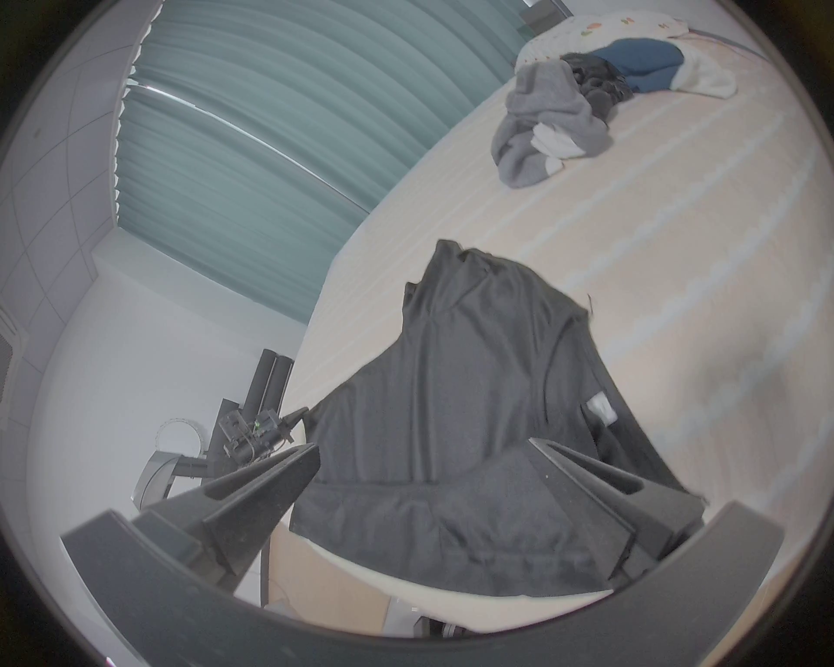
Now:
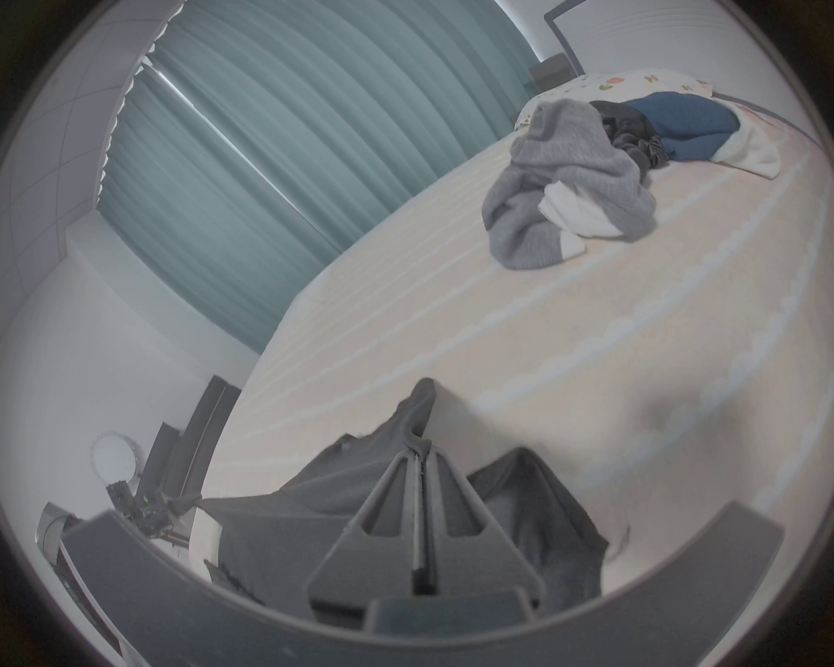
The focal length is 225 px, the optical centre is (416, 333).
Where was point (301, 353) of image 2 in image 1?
[357, 291]
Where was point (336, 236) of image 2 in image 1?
[362, 198]
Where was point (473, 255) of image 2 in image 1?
[489, 185]
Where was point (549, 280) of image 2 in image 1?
[540, 189]
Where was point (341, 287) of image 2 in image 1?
[381, 236]
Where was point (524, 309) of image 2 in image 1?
[525, 209]
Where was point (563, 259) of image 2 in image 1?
[549, 175]
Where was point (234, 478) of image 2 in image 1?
[312, 402]
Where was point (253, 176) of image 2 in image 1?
[272, 158]
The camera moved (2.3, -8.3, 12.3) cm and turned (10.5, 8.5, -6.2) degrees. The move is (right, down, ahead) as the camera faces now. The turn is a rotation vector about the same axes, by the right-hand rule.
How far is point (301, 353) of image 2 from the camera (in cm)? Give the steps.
Match in image 1: (357, 291)
Lens distortion: too large to triangulate
Depth ≈ 54.7 cm
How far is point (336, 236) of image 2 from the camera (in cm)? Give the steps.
Match in image 1: (362, 198)
Lens distortion: too large to triangulate
Depth ≈ 137.7 cm
